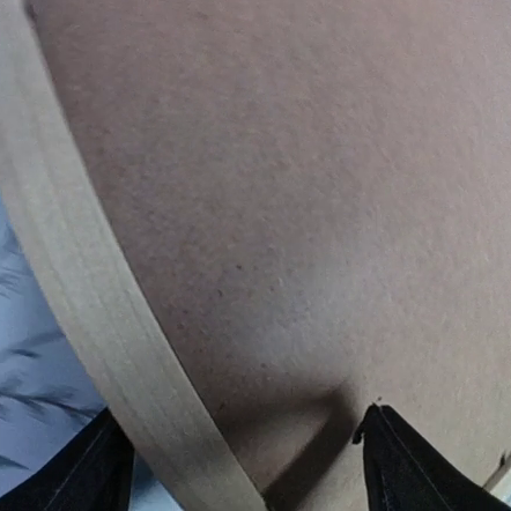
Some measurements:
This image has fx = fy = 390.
Lining my fingers up with the brown board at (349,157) takes a sideways move of 2.6 cm right.
The forward offset of the brown board from the gripper's fingertips along the gripper's pointing direction is 3.7 cm.
In the gripper's own frame, the brown board's up/down displacement from the approach line is 6.1 cm up.
